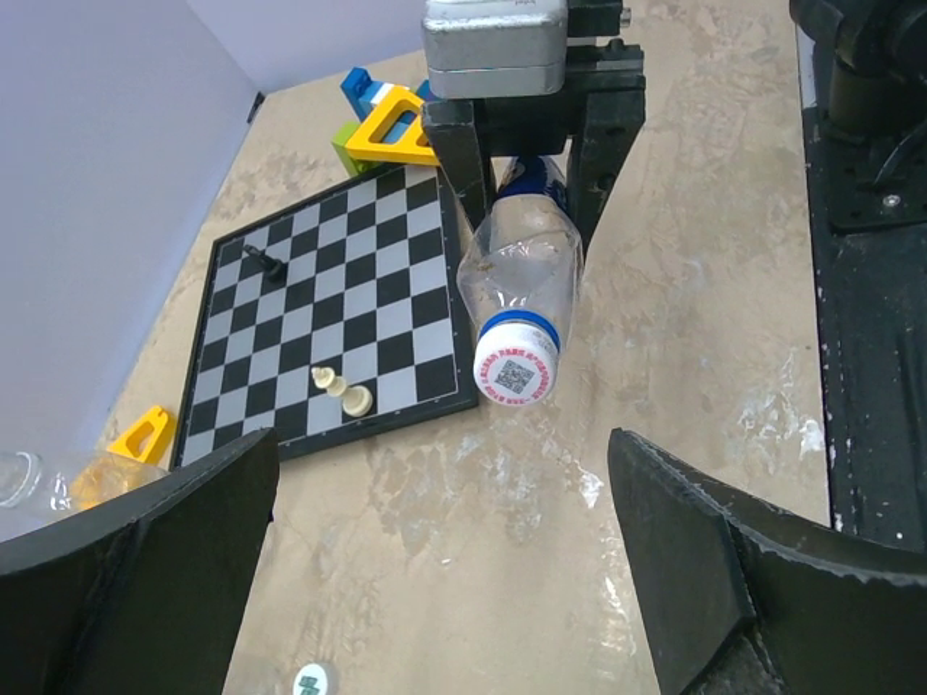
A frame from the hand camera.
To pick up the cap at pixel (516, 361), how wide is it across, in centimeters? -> 2.9 cm
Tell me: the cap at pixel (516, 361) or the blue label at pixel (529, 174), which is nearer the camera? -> the cap
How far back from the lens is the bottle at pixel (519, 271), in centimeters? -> 22.3 cm
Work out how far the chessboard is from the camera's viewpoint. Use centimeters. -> 52.5 cm
